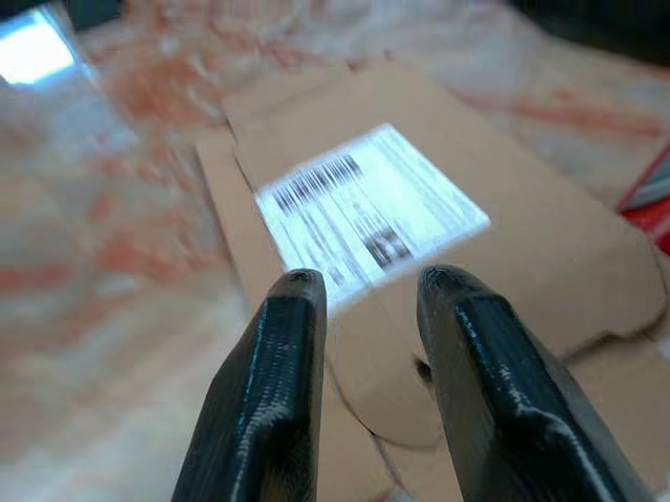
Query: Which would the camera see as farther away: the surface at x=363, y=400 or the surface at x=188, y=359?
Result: surface at x=188, y=359
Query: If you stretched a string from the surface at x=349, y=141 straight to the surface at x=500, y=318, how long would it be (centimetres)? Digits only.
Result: 22.5
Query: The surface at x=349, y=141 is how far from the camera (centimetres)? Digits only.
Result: 27.7
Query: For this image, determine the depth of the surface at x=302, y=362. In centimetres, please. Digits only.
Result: 6.3
